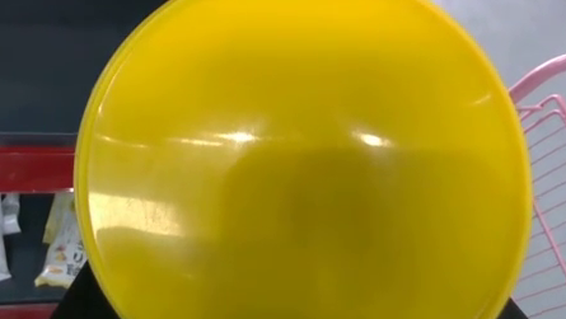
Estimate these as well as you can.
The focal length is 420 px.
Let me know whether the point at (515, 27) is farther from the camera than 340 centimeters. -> No
